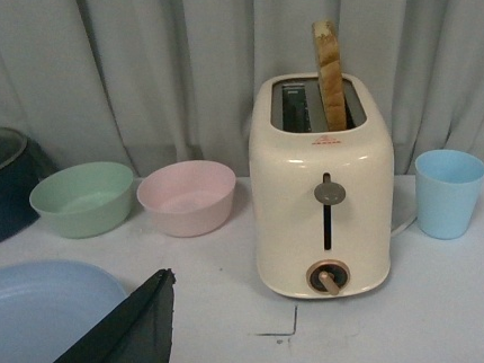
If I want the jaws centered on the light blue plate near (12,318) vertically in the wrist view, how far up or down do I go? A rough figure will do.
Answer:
Target offset 25 centimeters down.
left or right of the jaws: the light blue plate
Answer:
Left!
